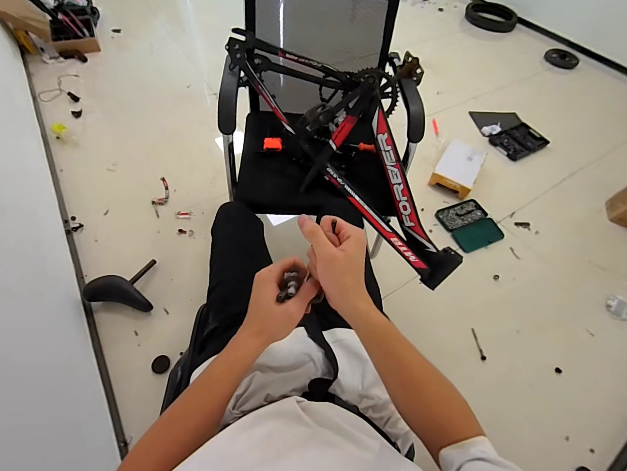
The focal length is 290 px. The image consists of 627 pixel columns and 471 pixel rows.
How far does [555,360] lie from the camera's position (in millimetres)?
1076

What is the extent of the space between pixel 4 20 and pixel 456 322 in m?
2.81

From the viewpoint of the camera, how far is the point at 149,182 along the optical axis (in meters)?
1.32

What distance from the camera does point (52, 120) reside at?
146.1 centimetres

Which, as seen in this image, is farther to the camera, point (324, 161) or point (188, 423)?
point (324, 161)

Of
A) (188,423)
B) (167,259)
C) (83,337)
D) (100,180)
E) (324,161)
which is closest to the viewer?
(188,423)

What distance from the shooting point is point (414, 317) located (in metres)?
1.19

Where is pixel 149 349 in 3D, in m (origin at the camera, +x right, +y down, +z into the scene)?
(-0.557, 0.386, 0.970)

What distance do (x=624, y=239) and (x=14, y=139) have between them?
2.68 m

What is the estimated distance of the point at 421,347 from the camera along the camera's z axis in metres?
1.17

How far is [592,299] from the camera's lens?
1.21 meters

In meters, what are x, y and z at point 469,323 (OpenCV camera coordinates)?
(0.597, 0.336, 1.125)

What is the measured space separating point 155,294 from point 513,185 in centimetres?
172.0

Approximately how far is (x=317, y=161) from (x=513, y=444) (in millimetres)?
1092

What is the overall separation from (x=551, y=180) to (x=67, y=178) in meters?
2.35

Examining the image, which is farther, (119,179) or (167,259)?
(119,179)

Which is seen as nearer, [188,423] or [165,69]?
[188,423]

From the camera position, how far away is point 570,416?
980 mm

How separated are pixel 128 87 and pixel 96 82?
0.679 ft

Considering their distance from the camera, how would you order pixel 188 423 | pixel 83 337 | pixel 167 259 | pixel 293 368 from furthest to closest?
1. pixel 167 259
2. pixel 83 337
3. pixel 293 368
4. pixel 188 423

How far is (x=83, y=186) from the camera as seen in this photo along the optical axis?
1270 mm

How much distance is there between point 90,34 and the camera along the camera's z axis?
1.87 meters

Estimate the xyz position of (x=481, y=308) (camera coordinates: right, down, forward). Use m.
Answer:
(0.657, 0.285, 1.151)
